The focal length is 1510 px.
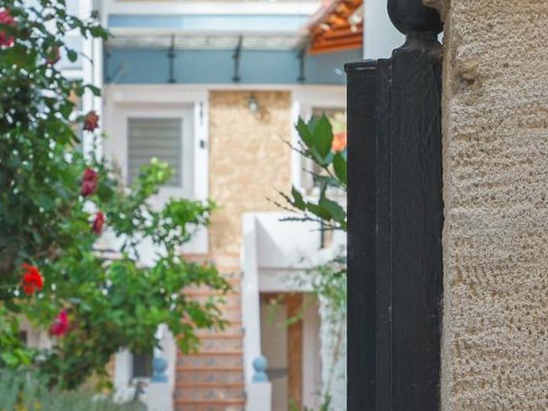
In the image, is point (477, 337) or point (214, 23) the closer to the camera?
point (477, 337)

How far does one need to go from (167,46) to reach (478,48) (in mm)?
17952

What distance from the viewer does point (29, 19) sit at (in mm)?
4871

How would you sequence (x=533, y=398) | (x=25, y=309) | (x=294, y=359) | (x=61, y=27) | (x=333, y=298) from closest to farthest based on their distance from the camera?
(x=533, y=398)
(x=61, y=27)
(x=25, y=309)
(x=333, y=298)
(x=294, y=359)

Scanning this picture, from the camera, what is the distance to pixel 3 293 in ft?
16.7

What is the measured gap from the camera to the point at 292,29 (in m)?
19.2

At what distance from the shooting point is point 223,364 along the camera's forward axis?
16.6 metres

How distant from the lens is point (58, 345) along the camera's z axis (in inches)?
487

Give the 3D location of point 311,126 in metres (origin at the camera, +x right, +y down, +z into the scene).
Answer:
(0.09, -0.19, 3.57)

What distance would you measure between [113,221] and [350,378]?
31.2 ft

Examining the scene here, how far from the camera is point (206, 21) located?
762 inches

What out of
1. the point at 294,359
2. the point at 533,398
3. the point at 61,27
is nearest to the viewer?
the point at 533,398

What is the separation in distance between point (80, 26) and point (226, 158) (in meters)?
14.3

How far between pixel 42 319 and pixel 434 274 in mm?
6367

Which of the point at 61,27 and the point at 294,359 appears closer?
the point at 61,27

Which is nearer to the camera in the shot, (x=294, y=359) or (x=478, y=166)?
(x=478, y=166)

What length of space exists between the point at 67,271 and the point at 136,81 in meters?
9.79

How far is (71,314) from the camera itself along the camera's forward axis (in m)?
12.1

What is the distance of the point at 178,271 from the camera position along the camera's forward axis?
13.4 metres

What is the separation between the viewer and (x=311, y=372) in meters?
18.3

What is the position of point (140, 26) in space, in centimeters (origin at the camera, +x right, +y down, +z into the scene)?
(-172, -230, 1935)

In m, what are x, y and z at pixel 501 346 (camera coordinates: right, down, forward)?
(0.23, 0.14, 1.53)

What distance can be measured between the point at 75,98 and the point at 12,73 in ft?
3.85
